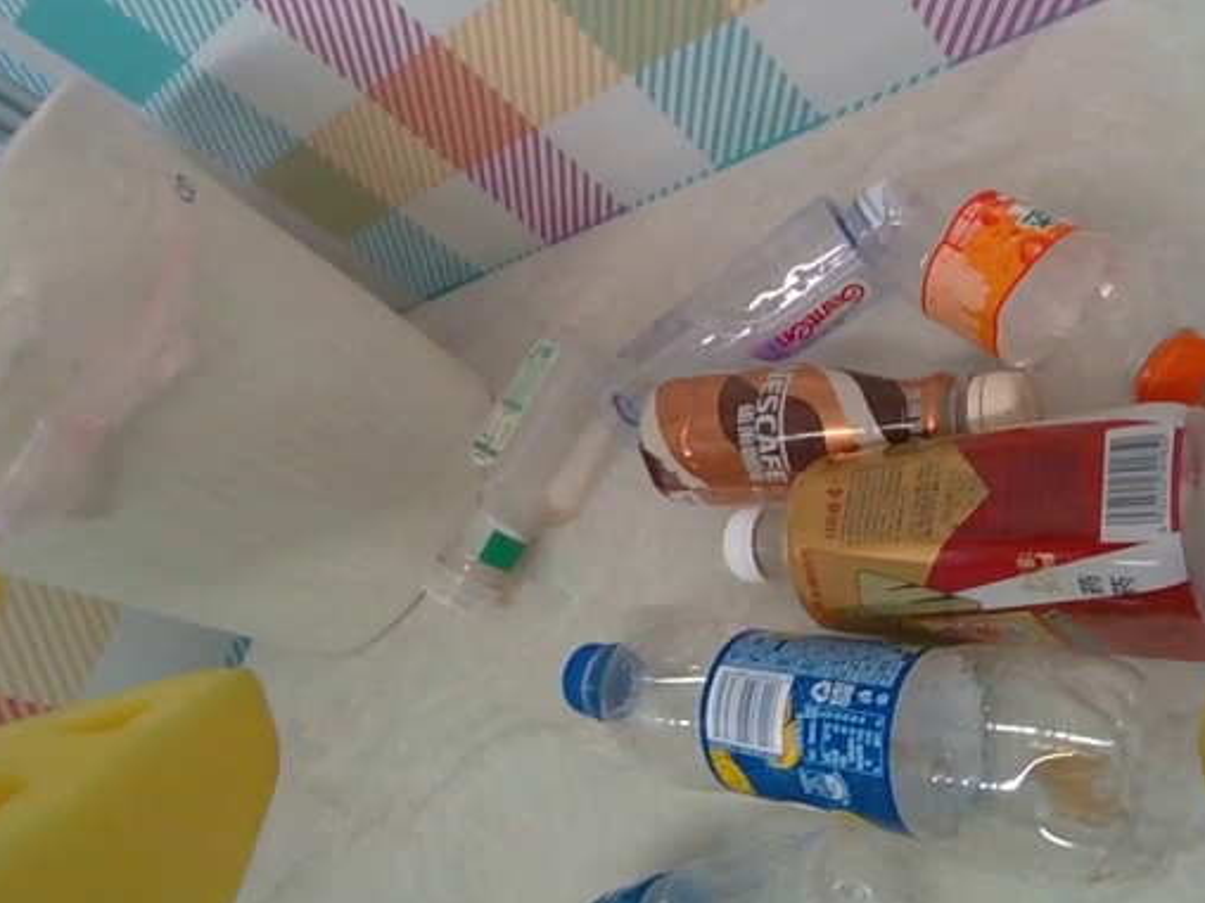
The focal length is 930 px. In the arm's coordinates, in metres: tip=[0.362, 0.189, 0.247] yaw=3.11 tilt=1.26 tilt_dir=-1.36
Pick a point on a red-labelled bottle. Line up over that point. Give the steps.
Red-labelled bottle: at (1016, 536)
Spot straight below the gripper: below the picture
Offset right in the picture ≈ -0.020 m
Offset up in the picture ≈ 0.105 m
Picture right, in the arm's axes = (cos(yaw), sin(yaw)) = (cos(3.11), sin(3.11)) = (-1.000, 0.032)
Picture up, in the arm's axes = (-sin(yaw), cos(yaw)) = (-0.032, -1.000)
Move = offset right · picture right + offset up · picture up = -0.020 · (-1.000, 0.032) + 0.105 · (-0.032, -1.000) = (0.017, -0.106) m
New position = tip + move = (0.362, 0.189) + (0.017, -0.106) = (0.379, 0.083) m
Length of the move = √(0.017² + (-0.106)²) = 0.107 m
Lined up before moving (within 0.02 m)? 0.107 ≥ 0.02, so no
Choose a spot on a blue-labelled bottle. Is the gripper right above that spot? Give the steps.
Blue-labelled bottle: at (921, 728)
Spot straight below the gripper: below the picture
Offset right in the picture ≈ -0.063 m
Offset up in the picture ≈ 0.062 m
Picture right, in the arm's axes = (cos(yaw), sin(yaw)) = (cos(3.11), sin(3.11)) = (-1.000, 0.032)
Picture up, in the arm's axes = (-sin(yaw), cos(yaw)) = (-0.032, -1.000)
Move = offset right · picture right + offset up · picture up = -0.063 · (-1.000, 0.032) + 0.062 · (-0.032, -1.000) = (0.061, -0.064) m
New position = tip + move = (0.362, 0.189) + (0.061, -0.064) = (0.423, 0.125) m
Length of the move = √(0.061² + (-0.064)²) = 0.088 m
Lined up (within 0.02 m)? 0.088 ≥ 0.02, so no
